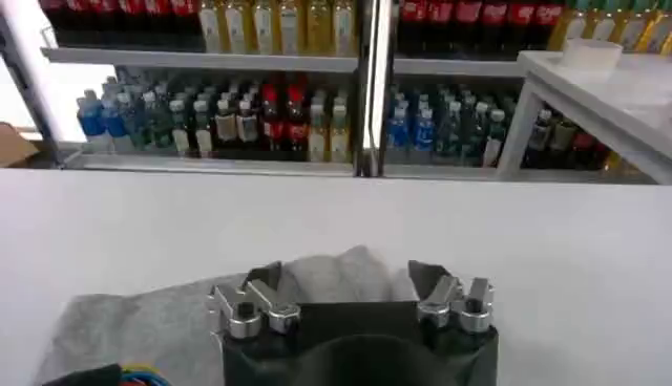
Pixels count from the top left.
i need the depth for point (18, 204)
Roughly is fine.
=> It's about 11 in away.
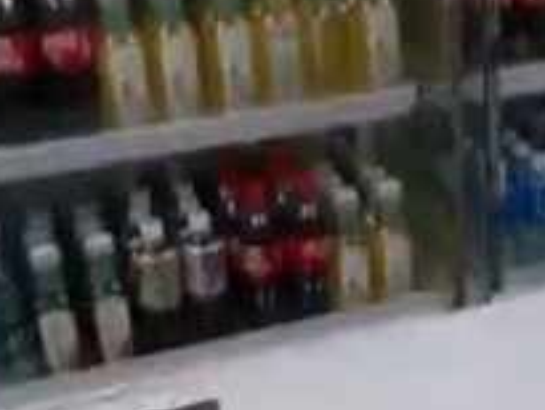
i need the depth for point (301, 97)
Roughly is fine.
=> It's about 49 in away.
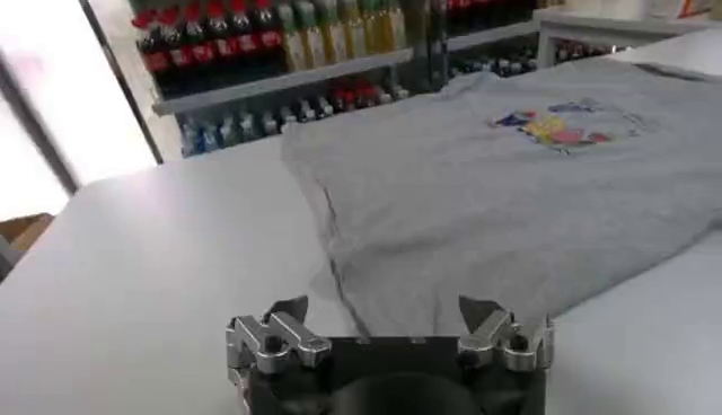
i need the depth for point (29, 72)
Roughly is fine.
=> It's about 63 in away.
